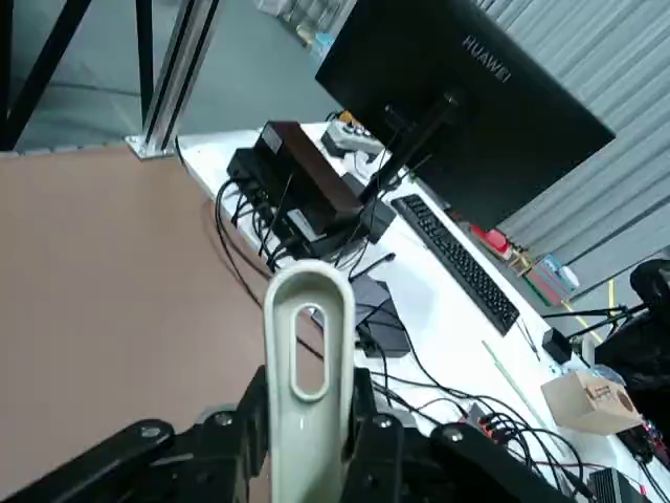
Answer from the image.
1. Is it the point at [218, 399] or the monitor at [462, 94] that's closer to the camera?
The point at [218, 399].
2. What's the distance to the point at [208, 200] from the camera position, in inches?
About 28.1in.
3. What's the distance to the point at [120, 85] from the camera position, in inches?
About 75.5in.
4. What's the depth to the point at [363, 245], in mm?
About 881mm.
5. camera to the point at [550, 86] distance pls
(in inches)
About 28.0in.
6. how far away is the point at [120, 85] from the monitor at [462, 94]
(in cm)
About 177.8cm.
